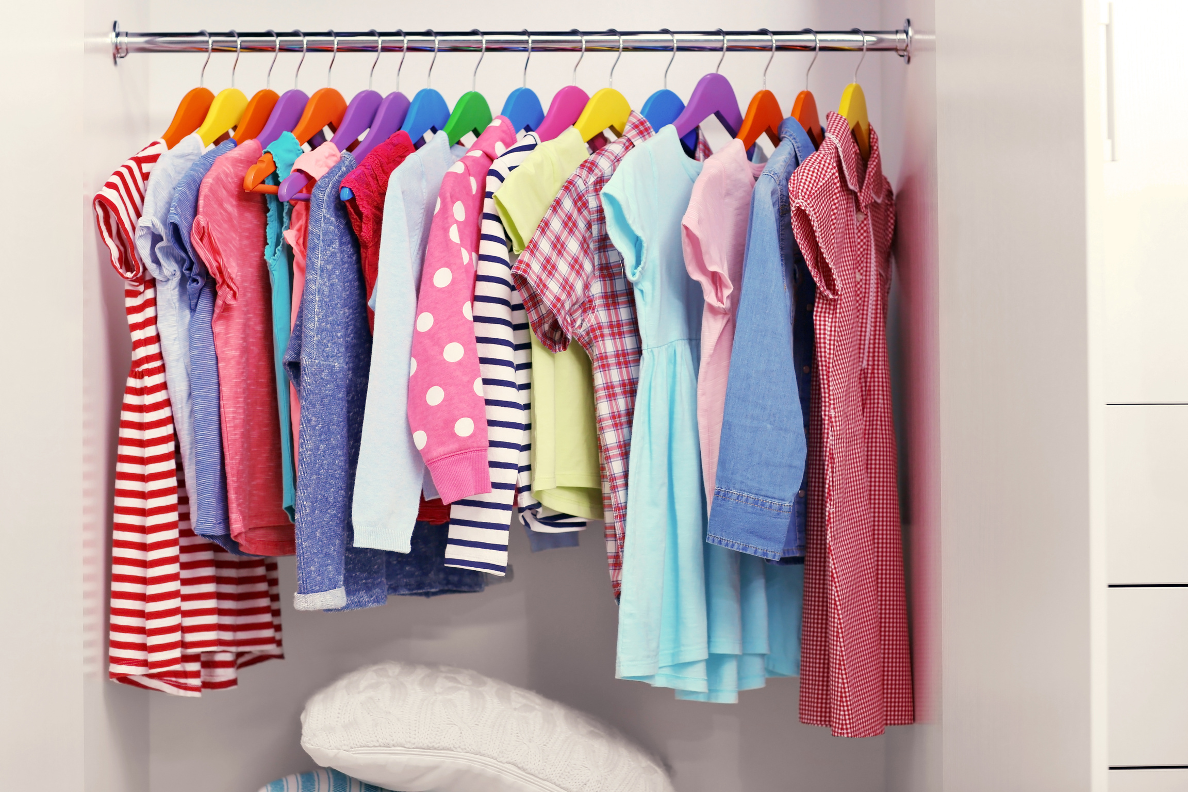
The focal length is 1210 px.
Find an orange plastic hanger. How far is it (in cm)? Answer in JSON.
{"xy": [304, 128], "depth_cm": 132.1}
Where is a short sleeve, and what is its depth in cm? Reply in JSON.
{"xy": [557, 267], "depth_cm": 121.2}
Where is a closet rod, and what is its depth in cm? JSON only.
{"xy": [521, 43], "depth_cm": 133.3}
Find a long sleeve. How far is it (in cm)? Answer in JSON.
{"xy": [391, 361], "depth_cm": 119.3}
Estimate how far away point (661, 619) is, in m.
1.221
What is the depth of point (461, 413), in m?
1.161
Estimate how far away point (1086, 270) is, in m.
0.937
